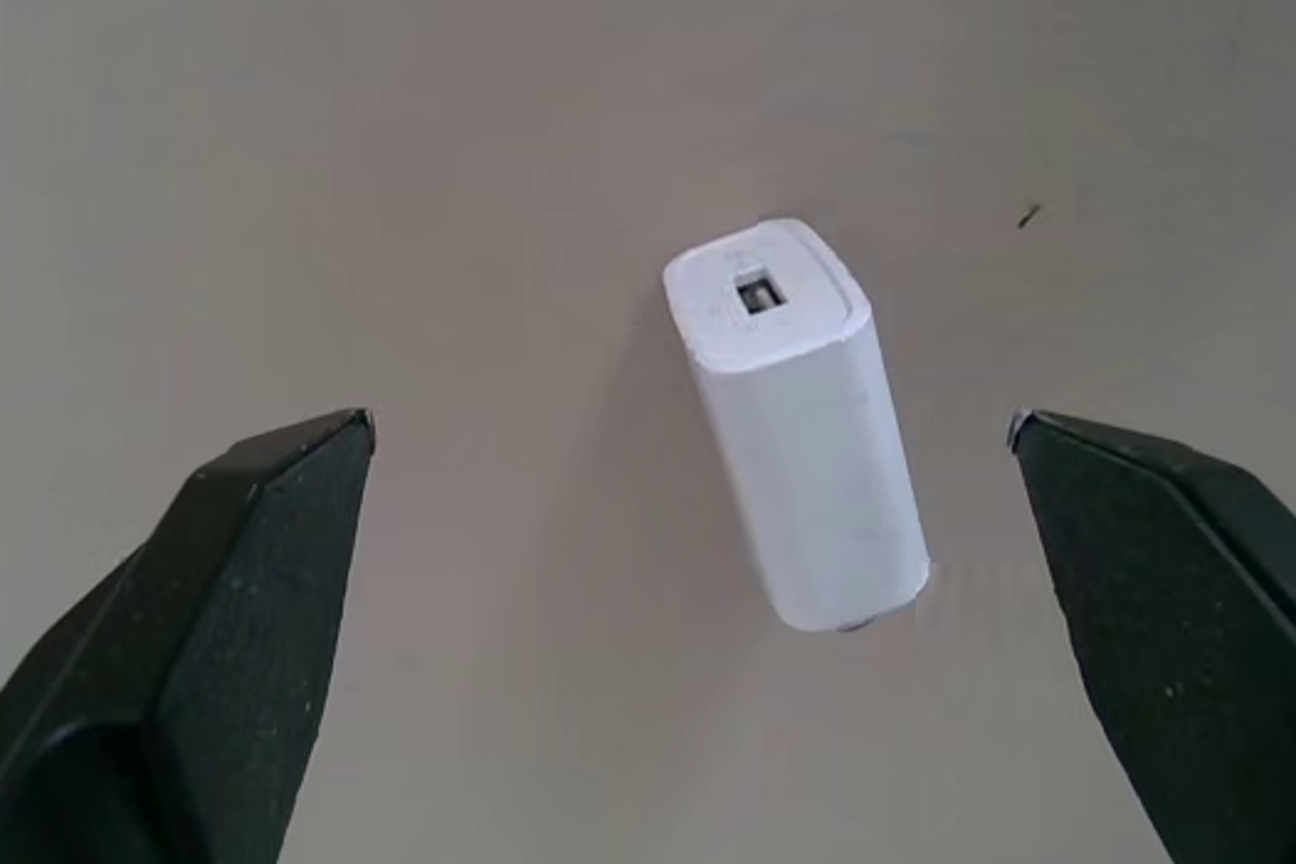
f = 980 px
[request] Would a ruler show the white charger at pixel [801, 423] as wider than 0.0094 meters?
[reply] yes
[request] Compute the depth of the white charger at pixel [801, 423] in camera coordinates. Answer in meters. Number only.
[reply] 0.120
